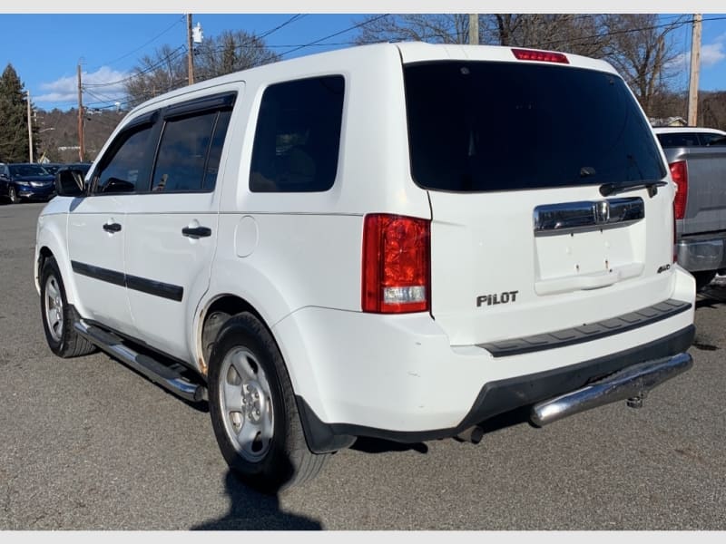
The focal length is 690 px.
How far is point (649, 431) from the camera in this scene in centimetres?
398

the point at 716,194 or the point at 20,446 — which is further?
the point at 716,194

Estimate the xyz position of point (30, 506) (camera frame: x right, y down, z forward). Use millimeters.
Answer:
(-1581, 1115, 3279)

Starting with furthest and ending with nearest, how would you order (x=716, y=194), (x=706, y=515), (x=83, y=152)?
(x=83, y=152), (x=716, y=194), (x=706, y=515)

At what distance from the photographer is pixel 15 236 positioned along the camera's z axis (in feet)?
53.4

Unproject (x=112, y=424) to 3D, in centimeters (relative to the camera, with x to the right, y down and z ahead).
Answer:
(-155, 95, 427)

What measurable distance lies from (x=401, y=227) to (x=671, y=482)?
196cm

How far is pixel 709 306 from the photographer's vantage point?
23.5ft

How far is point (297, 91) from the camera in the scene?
10.4 feet

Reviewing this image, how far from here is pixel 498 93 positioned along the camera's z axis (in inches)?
116

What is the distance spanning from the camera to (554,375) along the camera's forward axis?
9.19 feet

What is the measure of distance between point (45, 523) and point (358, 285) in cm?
185

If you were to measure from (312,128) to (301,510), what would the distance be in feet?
5.73

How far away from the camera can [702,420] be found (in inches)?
162

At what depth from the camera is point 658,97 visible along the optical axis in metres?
36.9

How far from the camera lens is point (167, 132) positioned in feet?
13.8

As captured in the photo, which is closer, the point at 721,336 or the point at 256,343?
the point at 256,343

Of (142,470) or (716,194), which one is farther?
(716,194)

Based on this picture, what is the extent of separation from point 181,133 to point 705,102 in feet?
146

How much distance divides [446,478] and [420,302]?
1.26 meters

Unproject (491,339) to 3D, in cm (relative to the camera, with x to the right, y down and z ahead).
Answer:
(51, 27, 275)

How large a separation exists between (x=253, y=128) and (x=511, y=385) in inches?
68.8

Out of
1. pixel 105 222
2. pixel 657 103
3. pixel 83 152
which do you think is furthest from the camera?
pixel 83 152
